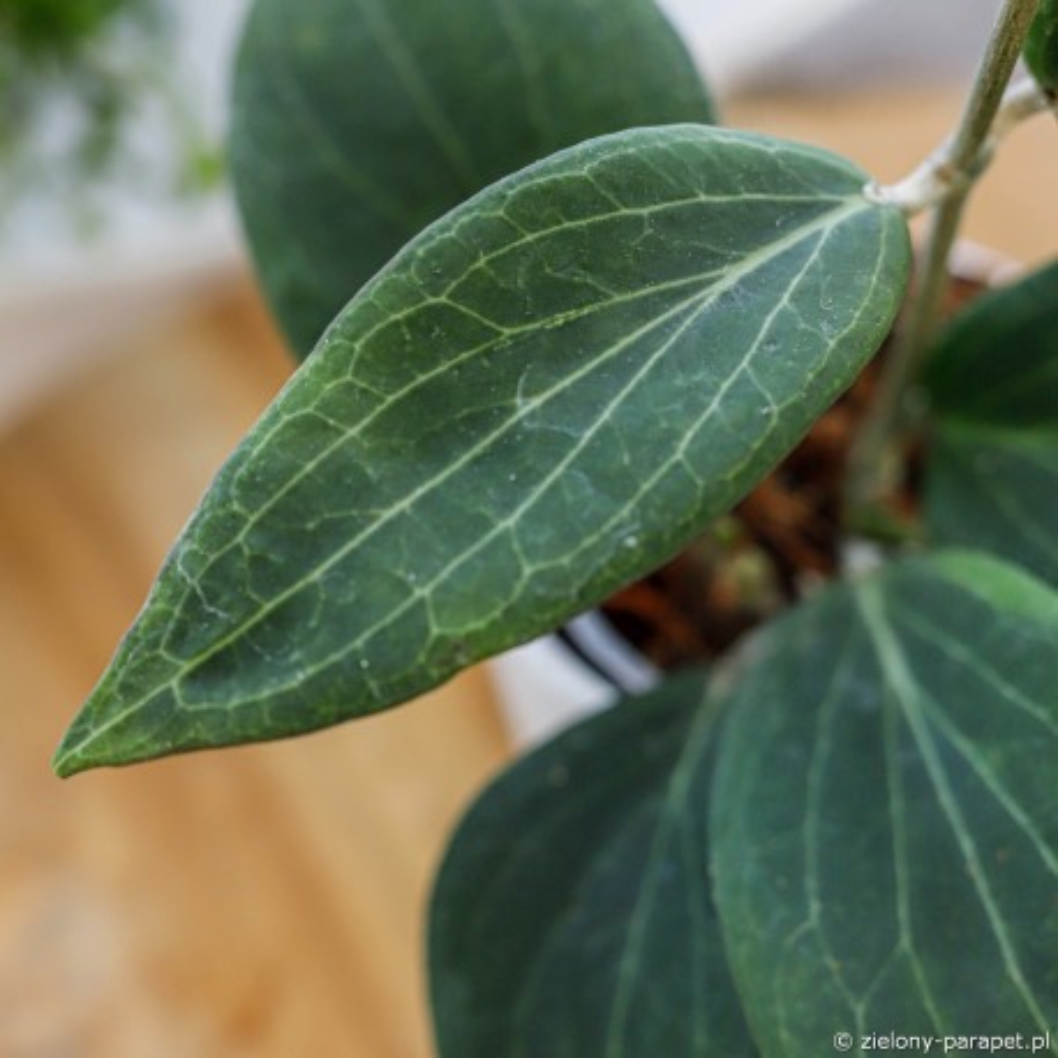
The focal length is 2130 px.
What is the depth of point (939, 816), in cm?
27.0
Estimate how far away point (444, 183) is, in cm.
30.6
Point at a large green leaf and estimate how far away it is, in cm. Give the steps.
Pixel: (509, 433)
Edges: (58, 765), (862, 176)
Apparent size = sqrt((862 - 58)**2 + (765 - 176)**2) = 997 px
Real size ~ 11.0 cm
Distance from the camera = focal length * real size / apparent size = 2130 * 11.0 / 997 = 23.5 cm
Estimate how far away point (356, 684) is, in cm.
23.0
